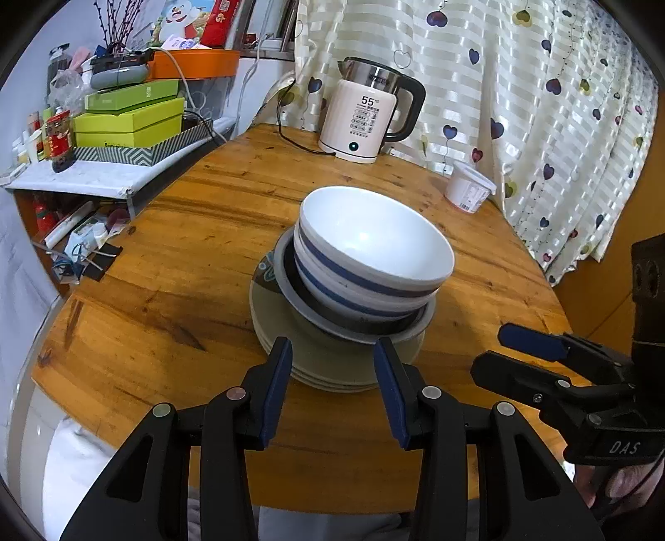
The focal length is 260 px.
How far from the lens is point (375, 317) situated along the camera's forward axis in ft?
0.50

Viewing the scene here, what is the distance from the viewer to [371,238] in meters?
0.21

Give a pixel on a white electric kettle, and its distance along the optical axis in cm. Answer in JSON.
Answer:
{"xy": [366, 121], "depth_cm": 46.3}

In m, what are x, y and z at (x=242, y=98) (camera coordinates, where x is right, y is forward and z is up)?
(-0.265, 0.594, 0.543)

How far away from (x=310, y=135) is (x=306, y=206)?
0.56 meters

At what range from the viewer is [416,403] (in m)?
0.07

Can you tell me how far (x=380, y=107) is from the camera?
444 millimetres

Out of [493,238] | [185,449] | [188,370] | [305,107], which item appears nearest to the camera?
[185,449]

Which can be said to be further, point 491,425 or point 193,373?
point 193,373

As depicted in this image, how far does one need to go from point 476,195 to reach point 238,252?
19.87 inches

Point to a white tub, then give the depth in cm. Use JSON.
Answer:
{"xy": [469, 192], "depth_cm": 48.3}

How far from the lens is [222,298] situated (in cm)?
21.5

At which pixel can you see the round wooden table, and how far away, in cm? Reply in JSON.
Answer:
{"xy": [187, 271], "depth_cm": 22.3}

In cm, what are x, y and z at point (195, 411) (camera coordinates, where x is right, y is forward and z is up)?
(-4.6, 7.0, -4.5)

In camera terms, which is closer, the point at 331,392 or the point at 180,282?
the point at 331,392

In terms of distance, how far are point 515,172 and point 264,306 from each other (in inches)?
34.97

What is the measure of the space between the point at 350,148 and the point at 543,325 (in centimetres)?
52.1

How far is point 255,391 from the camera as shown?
8.0 cm

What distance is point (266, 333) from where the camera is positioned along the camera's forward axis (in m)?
0.17

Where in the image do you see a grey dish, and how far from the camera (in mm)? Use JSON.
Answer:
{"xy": [287, 286], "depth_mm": 158}

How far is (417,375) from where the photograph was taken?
0.09 m
